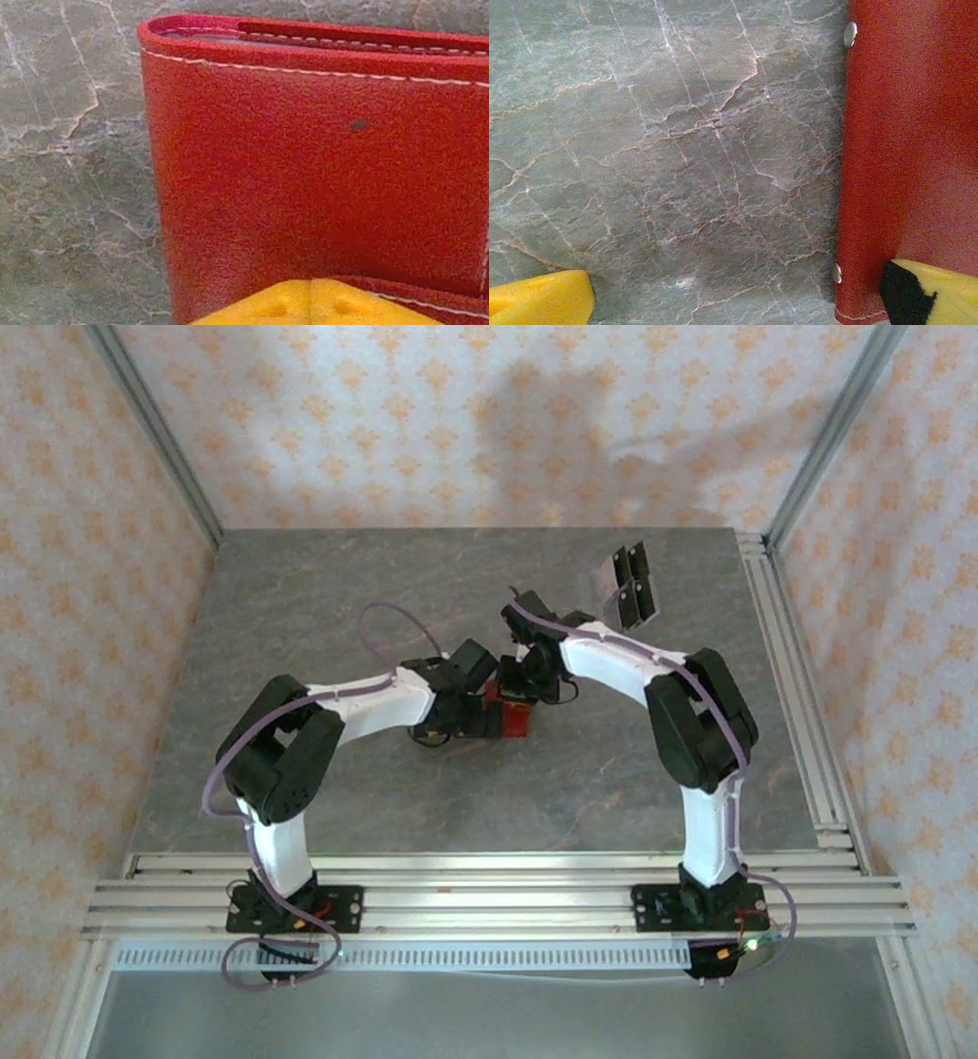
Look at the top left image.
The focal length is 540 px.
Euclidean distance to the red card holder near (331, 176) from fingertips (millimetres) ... 22
